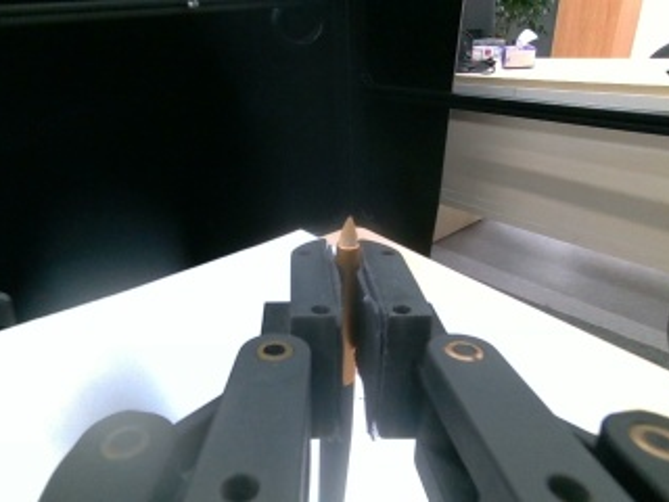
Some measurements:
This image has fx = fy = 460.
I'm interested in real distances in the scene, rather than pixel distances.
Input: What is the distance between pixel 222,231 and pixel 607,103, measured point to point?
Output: 112.2cm
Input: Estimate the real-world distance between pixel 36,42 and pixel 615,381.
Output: 131.0cm
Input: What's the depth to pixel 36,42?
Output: 104.2cm
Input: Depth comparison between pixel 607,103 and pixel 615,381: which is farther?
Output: Pixel 607,103
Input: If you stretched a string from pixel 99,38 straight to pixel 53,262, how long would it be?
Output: 62.0cm
